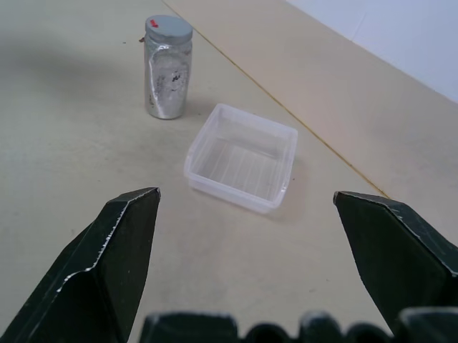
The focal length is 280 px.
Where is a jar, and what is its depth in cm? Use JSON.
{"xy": [169, 33], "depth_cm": 28.7}
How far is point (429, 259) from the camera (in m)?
0.060
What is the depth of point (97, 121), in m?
0.330
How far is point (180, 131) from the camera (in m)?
0.351
